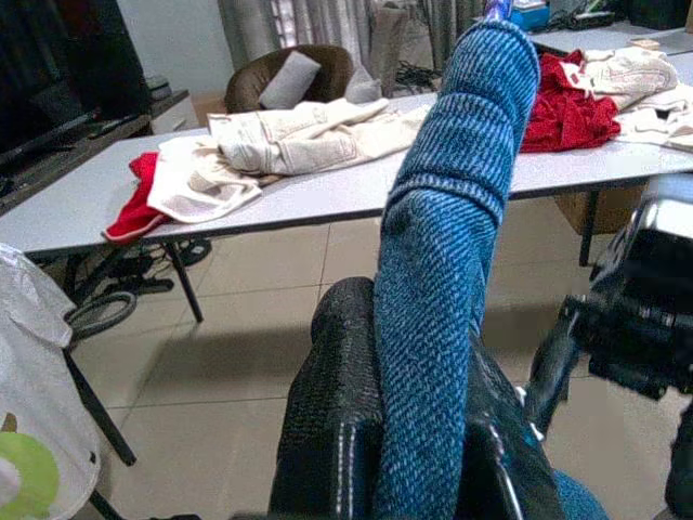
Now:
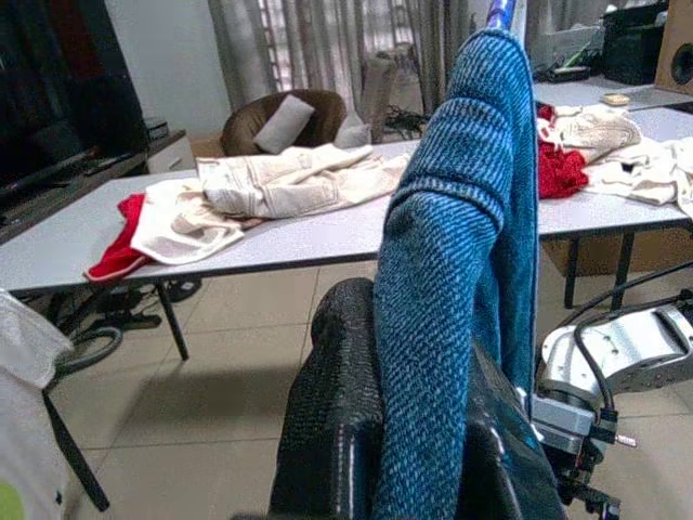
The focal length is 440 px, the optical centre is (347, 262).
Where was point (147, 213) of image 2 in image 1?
[162, 171]
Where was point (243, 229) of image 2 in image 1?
[260, 185]
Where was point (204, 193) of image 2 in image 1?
[219, 149]
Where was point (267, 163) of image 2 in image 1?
[281, 118]
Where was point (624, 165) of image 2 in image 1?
[658, 111]
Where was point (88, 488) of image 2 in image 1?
[114, 444]
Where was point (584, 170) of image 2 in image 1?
[615, 118]
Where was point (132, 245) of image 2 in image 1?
[149, 204]
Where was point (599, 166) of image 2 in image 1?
[631, 113]
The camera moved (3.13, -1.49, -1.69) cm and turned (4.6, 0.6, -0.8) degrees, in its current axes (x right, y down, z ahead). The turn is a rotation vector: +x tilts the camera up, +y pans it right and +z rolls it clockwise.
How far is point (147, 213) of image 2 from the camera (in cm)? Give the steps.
Match in image 1: (162, 171)
Lens distortion: small
Corrected for the turn = (162, 171) rotated by (-4.6, -0.6, 0.8) degrees = (160, 204)
Shift in x = 160 - 147 = 13 px
Pixels from centre = 160 - 347 = -187 px
Depth = (focal length * move right - pixels from centre * move ahead) / shift = (440 * 3.13 - (-187) * (-1.69)) / 13 = (1377.2 - 316.03) / 13 = 1061.17 / 13 = 81.6 cm
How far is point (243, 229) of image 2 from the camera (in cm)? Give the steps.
Match in image 1: (260, 185)
Lens distortion: small
Corrected for the turn = (260, 185) rotated by (-4.6, -0.6, 0.8) degrees = (257, 220)
Shift in x = 257 - 243 = 14 px
Pixels from centre = 257 - 347 = -90 px
Depth = (focal length * move right - pixels from centre * move ahead) / shift = (440 * 3.13 - (-90) * (-1.69)) / 14 = (1377.2 - 152.1) / 14 = 1225.1 / 14 = 87.5 cm
